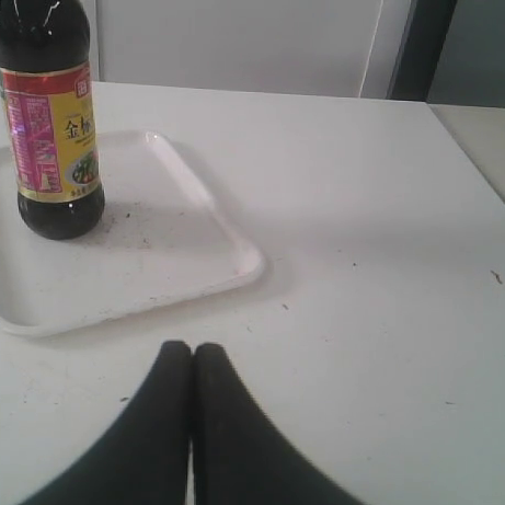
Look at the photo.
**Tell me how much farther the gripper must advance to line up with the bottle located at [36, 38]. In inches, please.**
9.5 inches

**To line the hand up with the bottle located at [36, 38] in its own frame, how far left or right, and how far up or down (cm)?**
8.9 centimetres left and 7.1 centimetres up

